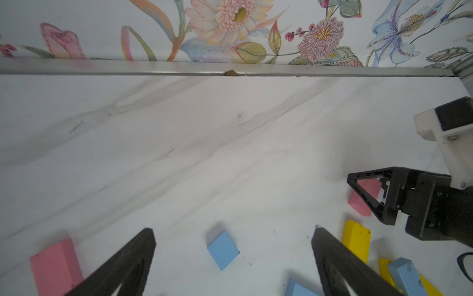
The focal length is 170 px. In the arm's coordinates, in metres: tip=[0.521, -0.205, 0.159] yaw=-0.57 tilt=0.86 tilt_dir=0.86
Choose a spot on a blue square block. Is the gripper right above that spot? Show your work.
Blue square block: at (222, 249)
Spot straight below the gripper: (218, 224)
Offset right in the picture ≈ 0.005 m
Offset up in the picture ≈ -0.025 m
Picture right, in the arm's axes = (cos(yaw), sin(yaw)) = (cos(-0.57), sin(-0.57)) = (0.842, -0.540)
Picture up, in the arm's axes = (-sin(yaw), cos(yaw)) = (0.540, 0.842)
Move = offset right · picture right + offset up · picture up = 0.005 · (0.842, -0.540) + (-0.025) · (0.540, 0.842) = (-0.009, -0.024) m
Goal = tip + move = (0.521, -0.205) + (-0.009, -0.024) = (0.512, -0.229) m
Distance to move = √((-0.009)² + (-0.024)²) = 0.026 m
Lined up (within 0.02 m)? 0.026 ≥ 0.02, so no
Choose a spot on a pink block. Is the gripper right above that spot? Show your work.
Pink block: at (55, 263)
Spot straight below the gripper: (218, 224)
Offset right in the picture ≈ -0.170 m
Offset up in the picture ≈ -0.032 m
Picture right, in the arm's axes = (cos(yaw), sin(yaw)) = (cos(-0.57), sin(-0.57)) = (0.842, -0.540)
Picture up, in the arm's axes = (-sin(yaw), cos(yaw)) = (0.540, 0.842)
Move = offset right · picture right + offset up · picture up = -0.170 · (0.842, -0.540) + (-0.032) · (0.540, 0.842) = (-0.160, 0.065) m
Goal = tip + move = (0.521, -0.205) + (-0.160, 0.065) = (0.361, -0.140) m
Distance to move = √((-0.160)² + 0.065²) = 0.173 m
Lined up (within 0.02 m)? 0.173 ≥ 0.02, so no
